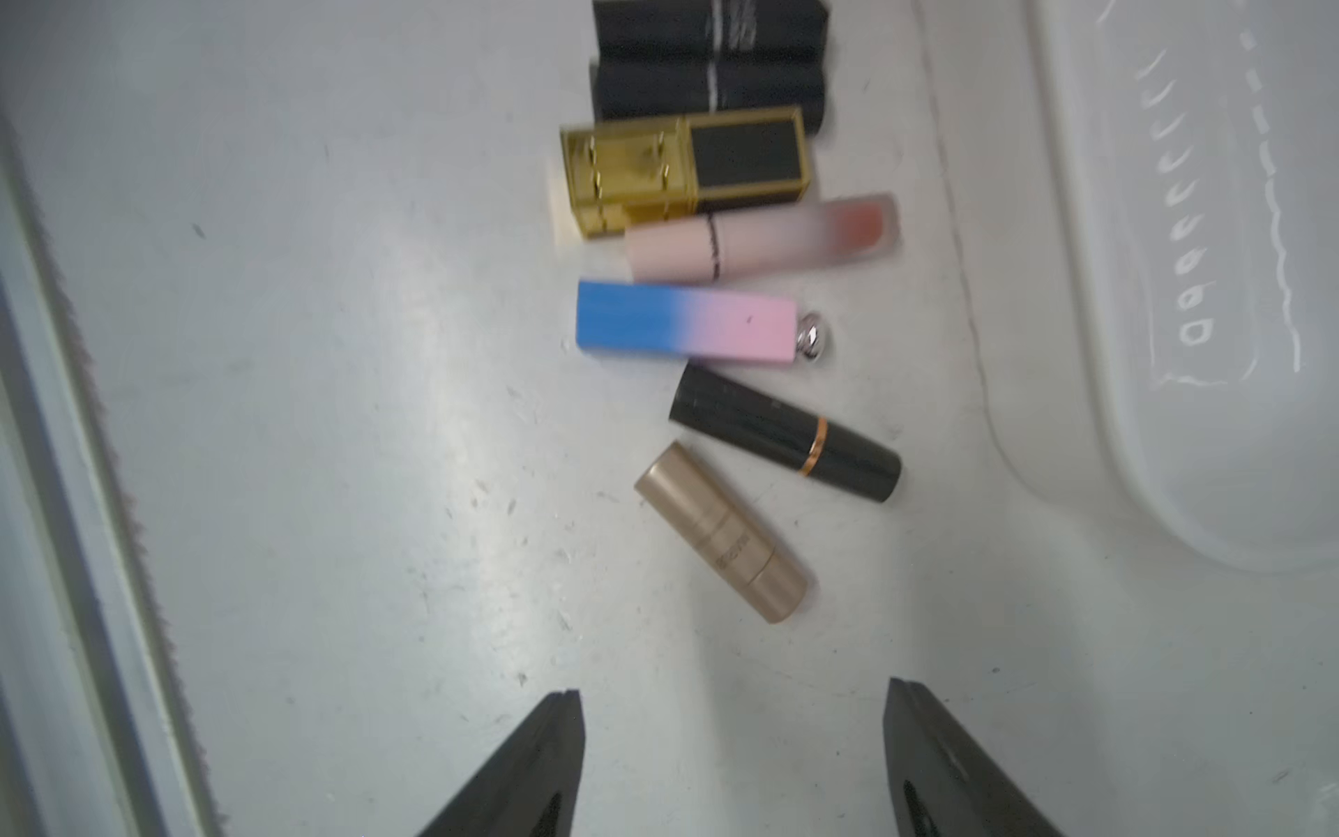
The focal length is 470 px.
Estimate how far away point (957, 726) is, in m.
0.075
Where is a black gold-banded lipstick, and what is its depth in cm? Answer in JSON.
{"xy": [718, 408], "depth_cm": 15.6}
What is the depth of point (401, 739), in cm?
15.7
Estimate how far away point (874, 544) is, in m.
0.178
